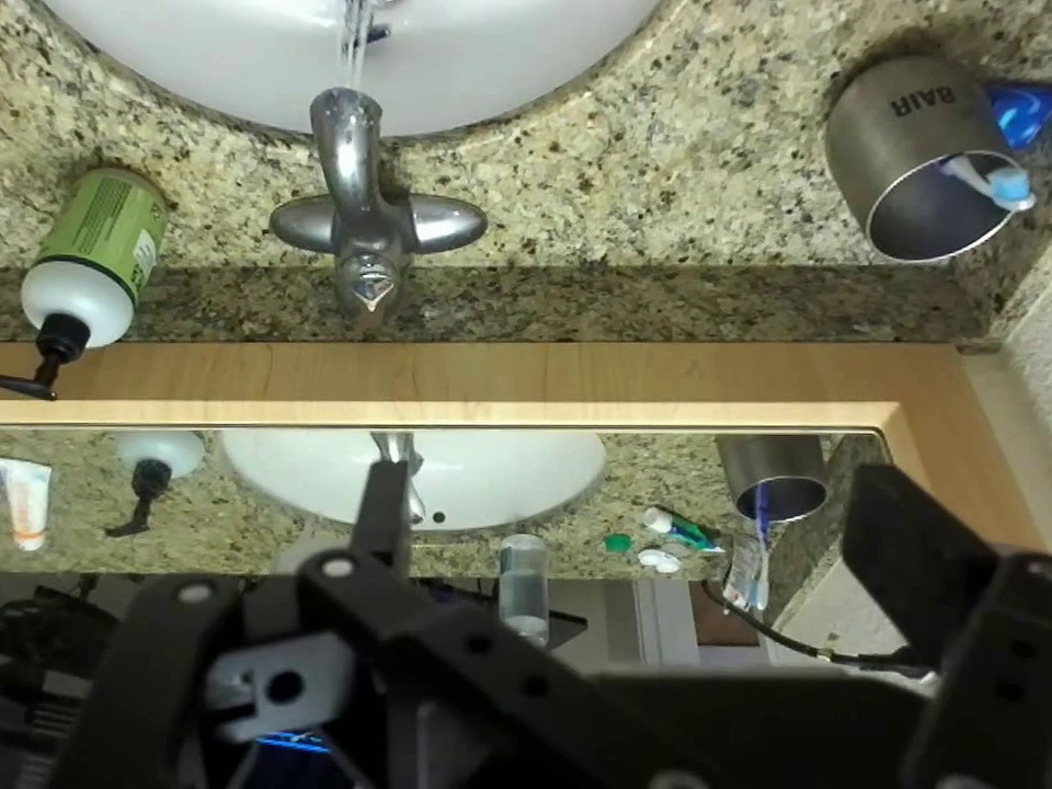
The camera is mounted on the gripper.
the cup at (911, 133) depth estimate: 43 cm
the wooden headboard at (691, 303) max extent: Not in frame
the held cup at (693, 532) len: Not in the image
